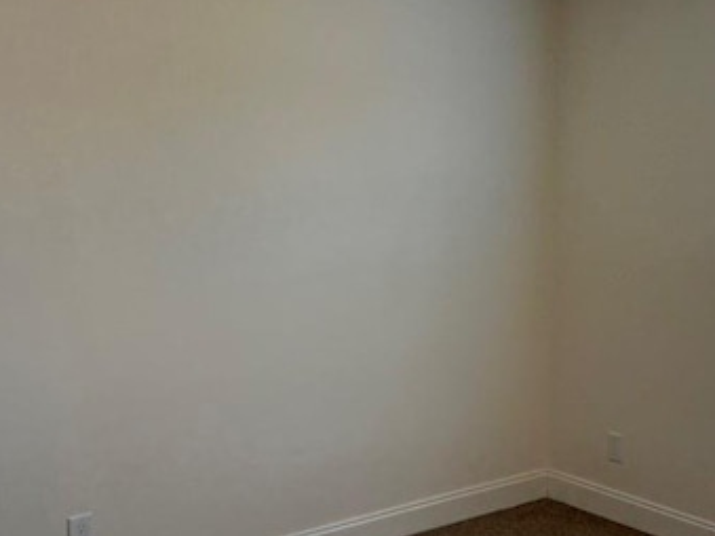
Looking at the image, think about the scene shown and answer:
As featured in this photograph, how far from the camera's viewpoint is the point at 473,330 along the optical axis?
14.1 feet

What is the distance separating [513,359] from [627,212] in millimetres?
857

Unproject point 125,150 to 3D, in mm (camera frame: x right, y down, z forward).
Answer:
(-770, -393, 3374)

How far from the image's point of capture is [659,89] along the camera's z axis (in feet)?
12.9

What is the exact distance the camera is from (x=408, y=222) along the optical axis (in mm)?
4072

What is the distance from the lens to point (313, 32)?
3.74 meters

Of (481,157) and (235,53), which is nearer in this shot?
(235,53)

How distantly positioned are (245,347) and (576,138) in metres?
1.77

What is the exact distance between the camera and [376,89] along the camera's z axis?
392 centimetres

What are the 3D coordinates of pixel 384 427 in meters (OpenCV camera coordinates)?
(0.12, 0.65, 4.09)

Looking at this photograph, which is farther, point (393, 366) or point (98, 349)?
point (393, 366)

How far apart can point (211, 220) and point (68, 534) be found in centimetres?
115

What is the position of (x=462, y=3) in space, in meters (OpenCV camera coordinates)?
(0.45, -1.12, 4.12)

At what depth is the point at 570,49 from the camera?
4346 millimetres

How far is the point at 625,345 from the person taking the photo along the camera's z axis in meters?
4.18

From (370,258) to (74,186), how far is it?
3.96 ft

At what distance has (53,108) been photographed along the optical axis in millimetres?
3235

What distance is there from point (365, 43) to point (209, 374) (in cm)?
141

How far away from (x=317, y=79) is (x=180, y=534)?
174 centimetres

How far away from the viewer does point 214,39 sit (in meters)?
3.51

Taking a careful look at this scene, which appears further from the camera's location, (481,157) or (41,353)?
(481,157)
